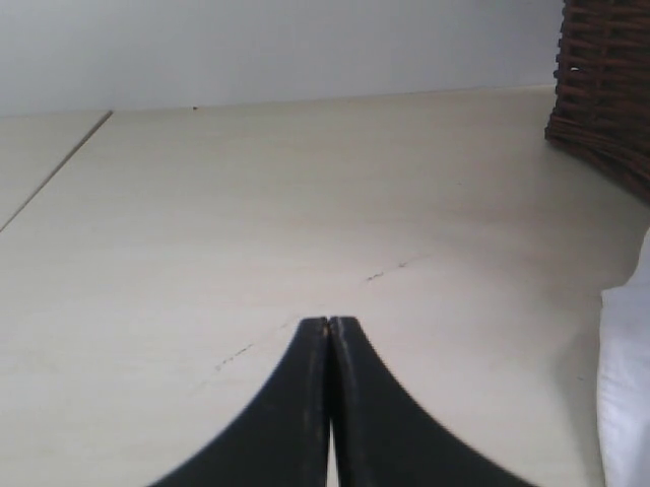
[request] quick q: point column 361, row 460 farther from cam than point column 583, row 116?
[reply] No.
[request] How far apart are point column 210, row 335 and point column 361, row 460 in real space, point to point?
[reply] 29.0 cm.
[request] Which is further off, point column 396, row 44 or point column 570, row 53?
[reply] Point column 396, row 44.
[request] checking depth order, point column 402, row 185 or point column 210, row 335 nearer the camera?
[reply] Point column 210, row 335.
